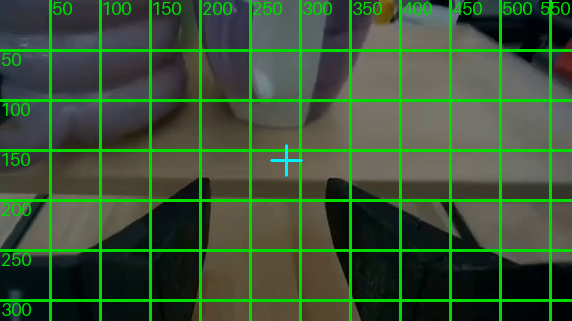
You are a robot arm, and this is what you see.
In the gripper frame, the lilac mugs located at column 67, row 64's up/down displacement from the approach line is 39 mm up.
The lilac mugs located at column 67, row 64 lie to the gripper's left.
